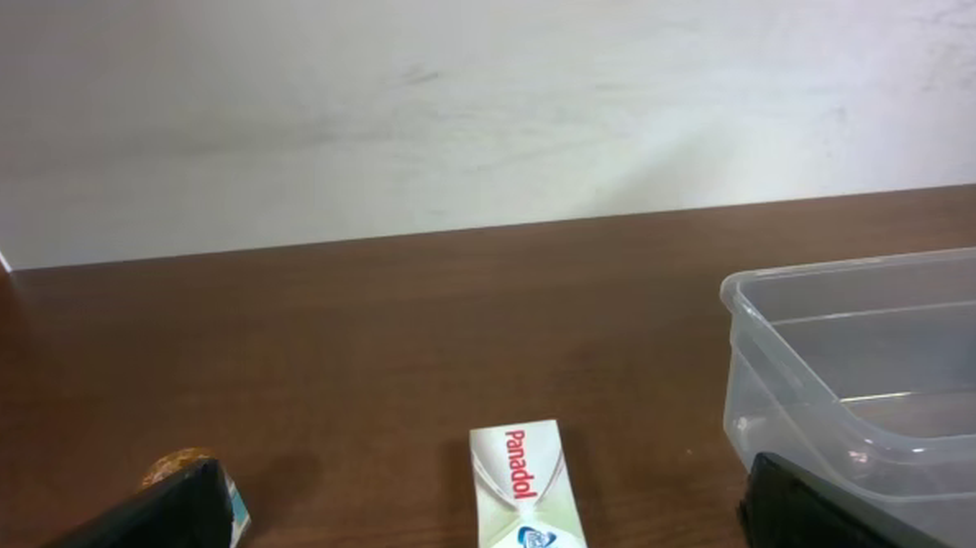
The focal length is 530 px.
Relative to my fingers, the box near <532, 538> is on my right.
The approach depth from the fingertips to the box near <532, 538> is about 96 mm.
